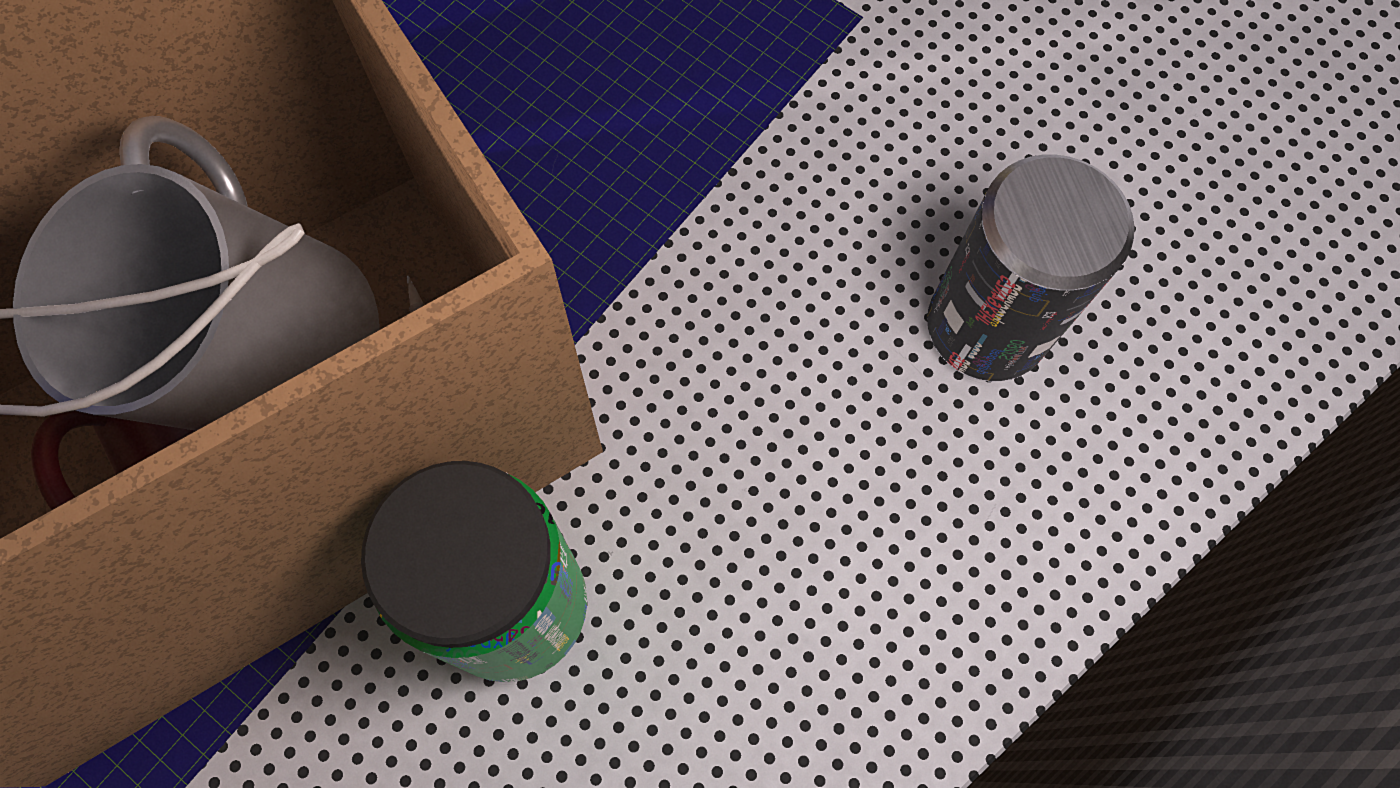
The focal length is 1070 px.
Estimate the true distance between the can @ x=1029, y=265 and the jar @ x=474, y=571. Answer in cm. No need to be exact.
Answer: Roughly 26 cm in a straight line.
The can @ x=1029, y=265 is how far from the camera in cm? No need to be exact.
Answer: 45 cm.
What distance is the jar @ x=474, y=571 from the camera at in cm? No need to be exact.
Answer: Estimated at 39 cm.
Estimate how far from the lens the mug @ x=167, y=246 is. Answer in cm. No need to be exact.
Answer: Maybe 44 cm.
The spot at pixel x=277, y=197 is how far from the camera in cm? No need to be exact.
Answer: It's 55 cm away.
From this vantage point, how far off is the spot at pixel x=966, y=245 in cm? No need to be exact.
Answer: Around 49 cm.
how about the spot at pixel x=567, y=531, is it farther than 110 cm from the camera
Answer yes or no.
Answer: No
